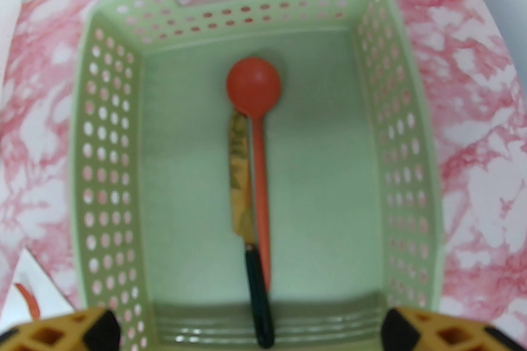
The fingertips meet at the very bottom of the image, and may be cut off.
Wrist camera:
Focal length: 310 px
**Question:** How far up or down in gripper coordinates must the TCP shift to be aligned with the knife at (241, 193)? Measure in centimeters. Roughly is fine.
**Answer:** Shift 3 cm down.

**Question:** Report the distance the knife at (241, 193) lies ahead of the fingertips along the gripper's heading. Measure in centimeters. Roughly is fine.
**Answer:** 14 cm in the pointing direction.

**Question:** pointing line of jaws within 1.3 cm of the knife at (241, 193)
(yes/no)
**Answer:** No

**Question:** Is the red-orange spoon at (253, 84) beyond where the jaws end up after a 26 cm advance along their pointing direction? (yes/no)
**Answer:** No

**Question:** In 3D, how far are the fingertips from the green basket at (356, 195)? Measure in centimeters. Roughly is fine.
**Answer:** My estimate: 16 cm.

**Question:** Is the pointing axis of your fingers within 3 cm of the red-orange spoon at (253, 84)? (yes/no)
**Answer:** No

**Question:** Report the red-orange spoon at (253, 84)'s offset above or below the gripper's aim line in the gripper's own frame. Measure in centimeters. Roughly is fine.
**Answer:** It's 5 cm up.

